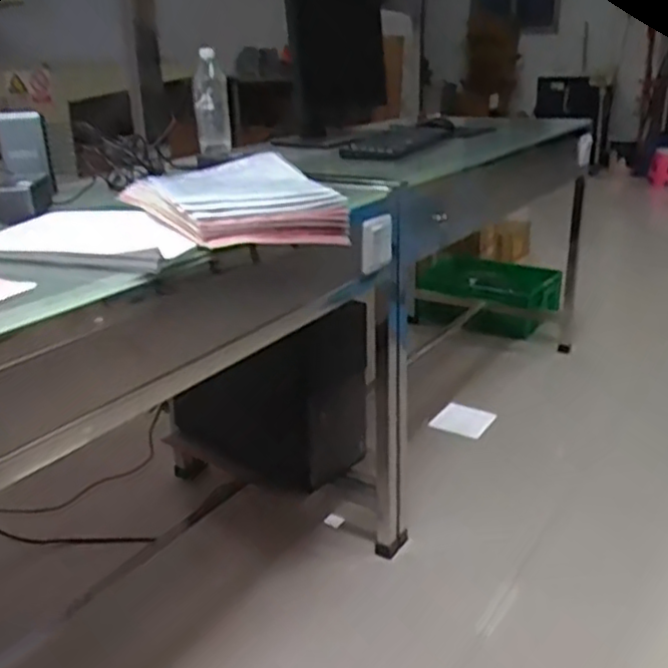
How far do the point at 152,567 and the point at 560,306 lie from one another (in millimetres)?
1615

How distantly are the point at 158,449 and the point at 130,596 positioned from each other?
1.294 feet

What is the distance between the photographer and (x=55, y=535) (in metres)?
1.480

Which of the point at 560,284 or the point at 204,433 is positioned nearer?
the point at 204,433

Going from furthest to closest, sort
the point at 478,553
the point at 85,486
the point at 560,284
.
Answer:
the point at 560,284, the point at 85,486, the point at 478,553

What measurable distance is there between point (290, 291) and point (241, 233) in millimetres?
136

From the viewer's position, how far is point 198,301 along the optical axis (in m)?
0.858

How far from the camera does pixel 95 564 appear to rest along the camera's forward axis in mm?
1501

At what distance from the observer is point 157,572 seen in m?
1.295

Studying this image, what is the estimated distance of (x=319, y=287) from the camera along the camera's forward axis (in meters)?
0.997

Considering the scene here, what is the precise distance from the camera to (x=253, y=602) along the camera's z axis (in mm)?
1166

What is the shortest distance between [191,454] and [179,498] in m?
0.098

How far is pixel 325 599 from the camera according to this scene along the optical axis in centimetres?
120.4

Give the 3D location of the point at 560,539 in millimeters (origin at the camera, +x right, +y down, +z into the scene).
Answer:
(472, 428, 1486)

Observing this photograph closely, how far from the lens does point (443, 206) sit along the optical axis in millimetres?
1276

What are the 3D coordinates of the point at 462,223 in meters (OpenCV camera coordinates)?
(0.242, -0.208, 1.339)

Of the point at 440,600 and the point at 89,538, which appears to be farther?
the point at 89,538

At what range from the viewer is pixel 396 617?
3.935ft

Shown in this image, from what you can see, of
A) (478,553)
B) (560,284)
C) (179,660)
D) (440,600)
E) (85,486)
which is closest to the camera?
(179,660)

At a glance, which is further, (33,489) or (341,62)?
(341,62)

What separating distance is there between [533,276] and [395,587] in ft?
4.835

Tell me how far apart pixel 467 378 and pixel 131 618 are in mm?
1222

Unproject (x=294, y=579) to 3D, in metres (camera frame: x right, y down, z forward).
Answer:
(-0.068, 0.423, 1.229)
